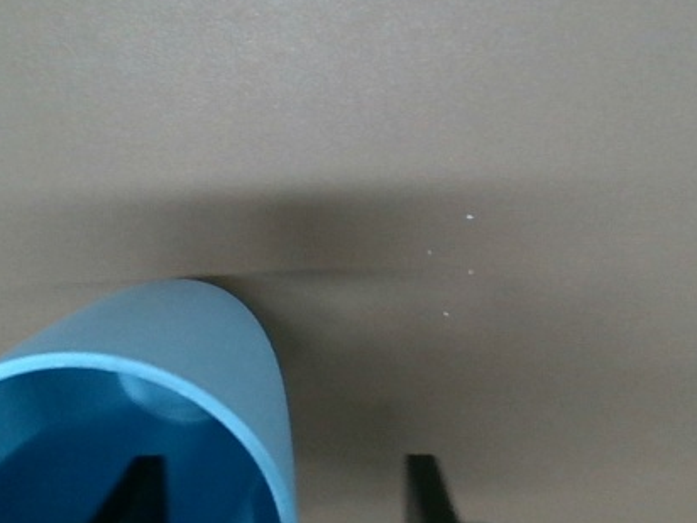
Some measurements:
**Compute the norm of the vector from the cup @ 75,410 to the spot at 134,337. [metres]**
Looks like 0.079 m.

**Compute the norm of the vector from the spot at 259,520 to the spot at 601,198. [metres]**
Looks like 0.147 m.

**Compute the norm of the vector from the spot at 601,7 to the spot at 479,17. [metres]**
Looks like 0.039 m.

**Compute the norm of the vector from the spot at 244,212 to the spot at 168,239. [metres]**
Looks like 0.027 m.

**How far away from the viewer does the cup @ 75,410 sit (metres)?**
The camera is 0.202 m from the cup @ 75,410.

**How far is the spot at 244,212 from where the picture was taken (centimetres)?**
Approximately 21.3 cm.

